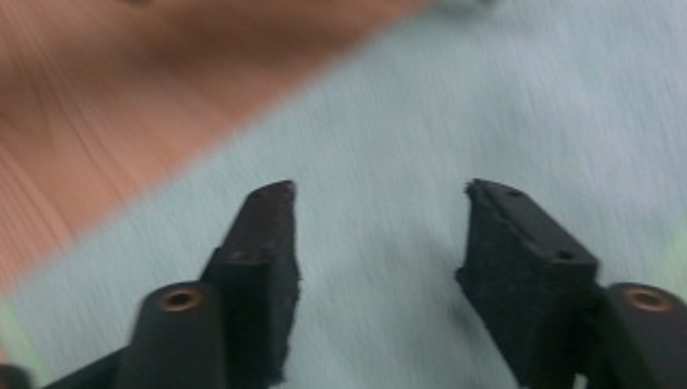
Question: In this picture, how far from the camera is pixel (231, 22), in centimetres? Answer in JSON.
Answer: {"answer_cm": 20.7}

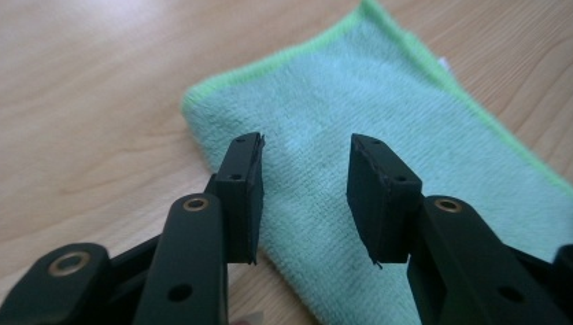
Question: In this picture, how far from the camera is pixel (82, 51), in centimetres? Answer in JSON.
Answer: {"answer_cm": 14.4}

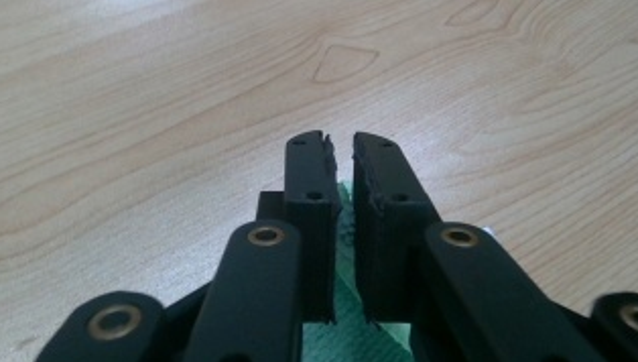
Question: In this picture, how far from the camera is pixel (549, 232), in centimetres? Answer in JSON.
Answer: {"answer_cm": 15.5}

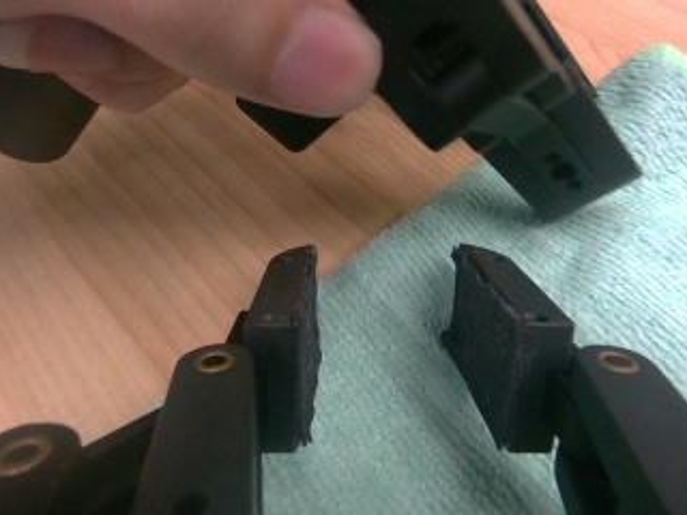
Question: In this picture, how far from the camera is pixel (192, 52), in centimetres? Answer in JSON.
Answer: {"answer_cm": 6.0}

